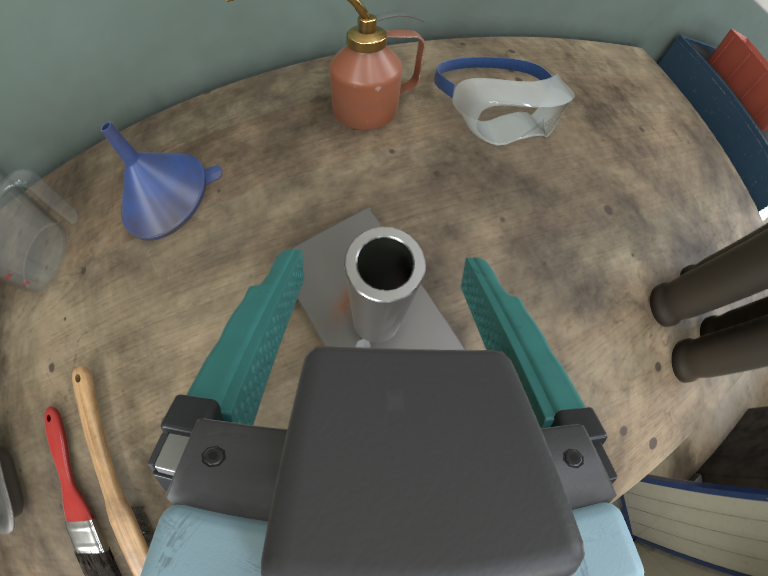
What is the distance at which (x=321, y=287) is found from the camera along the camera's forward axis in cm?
30.1

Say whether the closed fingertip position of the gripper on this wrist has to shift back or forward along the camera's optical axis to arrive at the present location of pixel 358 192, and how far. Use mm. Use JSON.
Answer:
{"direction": "forward", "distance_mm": 181}

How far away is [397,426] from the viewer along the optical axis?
0.038m

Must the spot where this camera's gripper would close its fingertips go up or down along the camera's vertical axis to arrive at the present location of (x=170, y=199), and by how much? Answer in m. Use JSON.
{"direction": "up", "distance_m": 0.081}

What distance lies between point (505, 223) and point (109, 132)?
39.6 centimetres

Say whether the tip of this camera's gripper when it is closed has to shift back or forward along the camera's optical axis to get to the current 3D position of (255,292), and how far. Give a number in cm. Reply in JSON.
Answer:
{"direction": "back", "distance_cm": 4.4}

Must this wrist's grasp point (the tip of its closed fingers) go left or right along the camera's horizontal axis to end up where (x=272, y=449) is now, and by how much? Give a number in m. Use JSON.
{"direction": "left", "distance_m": 0.020}

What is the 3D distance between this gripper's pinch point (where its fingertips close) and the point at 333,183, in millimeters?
215

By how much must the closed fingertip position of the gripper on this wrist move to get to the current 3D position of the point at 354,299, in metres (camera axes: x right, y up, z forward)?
(-0.016, -0.015, 0.020)

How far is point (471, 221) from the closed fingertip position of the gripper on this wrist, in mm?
208

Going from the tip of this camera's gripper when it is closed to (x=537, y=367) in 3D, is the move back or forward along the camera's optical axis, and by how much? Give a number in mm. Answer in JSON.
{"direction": "back", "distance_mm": 74}

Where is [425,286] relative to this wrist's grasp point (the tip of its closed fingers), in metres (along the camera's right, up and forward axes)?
(0.038, -0.008, 0.155)

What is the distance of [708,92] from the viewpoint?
19.51 inches

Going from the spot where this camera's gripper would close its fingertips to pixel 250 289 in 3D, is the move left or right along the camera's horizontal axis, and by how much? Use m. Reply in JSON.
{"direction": "left", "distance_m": 0.050}

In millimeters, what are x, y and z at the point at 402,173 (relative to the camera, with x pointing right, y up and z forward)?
(20, 121, 360)

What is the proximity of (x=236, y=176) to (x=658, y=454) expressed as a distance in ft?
1.857

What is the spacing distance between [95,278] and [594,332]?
0.548 meters

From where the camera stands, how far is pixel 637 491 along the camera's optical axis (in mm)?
817

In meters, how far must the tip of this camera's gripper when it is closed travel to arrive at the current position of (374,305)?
0.020

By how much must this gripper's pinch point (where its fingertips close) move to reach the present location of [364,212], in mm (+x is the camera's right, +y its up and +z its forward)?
(-18, 61, 157)
